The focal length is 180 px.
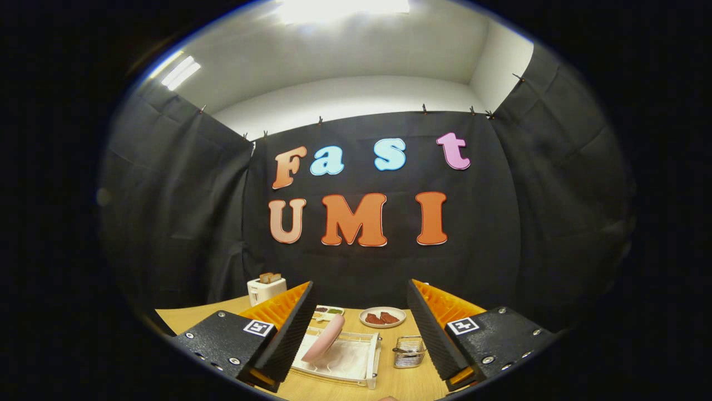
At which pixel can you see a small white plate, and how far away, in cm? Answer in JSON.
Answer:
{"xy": [382, 317], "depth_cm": 65.6}

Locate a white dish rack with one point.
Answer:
(356, 361)

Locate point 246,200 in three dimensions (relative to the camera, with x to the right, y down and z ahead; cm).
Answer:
(-78.8, -5.4, 108.5)

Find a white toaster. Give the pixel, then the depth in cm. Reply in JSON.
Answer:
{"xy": [266, 288], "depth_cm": 60.1}

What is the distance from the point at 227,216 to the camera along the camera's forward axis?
0.946 meters

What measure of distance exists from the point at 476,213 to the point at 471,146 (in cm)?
47.8

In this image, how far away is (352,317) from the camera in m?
0.682

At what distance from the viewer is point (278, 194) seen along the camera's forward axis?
1.066 metres

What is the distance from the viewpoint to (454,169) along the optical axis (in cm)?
90.6

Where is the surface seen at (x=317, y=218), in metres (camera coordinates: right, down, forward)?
(-0.231, 0.069, 0.977)

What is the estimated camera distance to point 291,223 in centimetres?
100.3

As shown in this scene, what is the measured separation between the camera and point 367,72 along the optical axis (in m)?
1.684

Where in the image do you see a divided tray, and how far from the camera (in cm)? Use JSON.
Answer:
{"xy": [328, 313], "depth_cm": 70.2}

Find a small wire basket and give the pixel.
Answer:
[409, 351]

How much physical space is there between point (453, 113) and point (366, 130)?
653mm

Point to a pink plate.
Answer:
(324, 337)

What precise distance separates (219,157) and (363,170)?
1.007 m

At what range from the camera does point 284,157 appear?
44.84 inches

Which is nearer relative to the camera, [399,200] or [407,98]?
[399,200]

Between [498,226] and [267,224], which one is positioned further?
[267,224]

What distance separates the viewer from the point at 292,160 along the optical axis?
1119 millimetres

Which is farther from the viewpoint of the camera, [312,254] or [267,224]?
[267,224]

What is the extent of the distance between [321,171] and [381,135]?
453 millimetres
